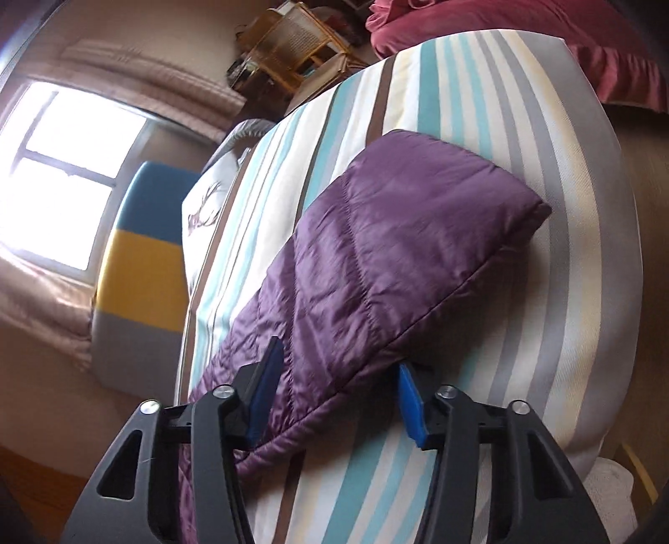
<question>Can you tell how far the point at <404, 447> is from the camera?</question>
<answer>Depth: 106 millimetres.</answer>
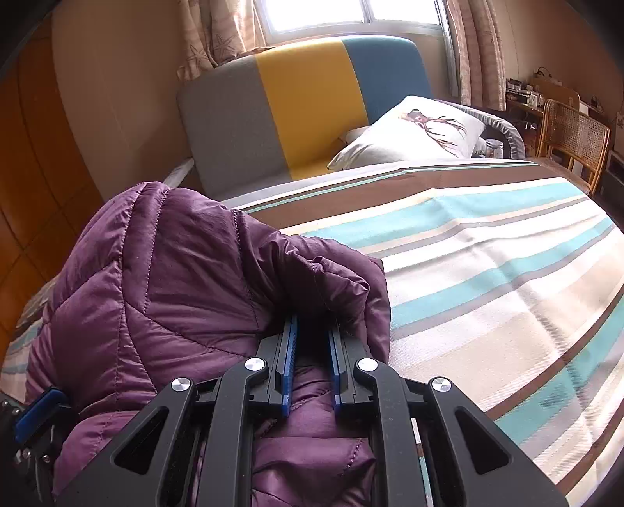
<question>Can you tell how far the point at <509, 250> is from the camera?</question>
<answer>Depth: 181 millimetres.</answer>
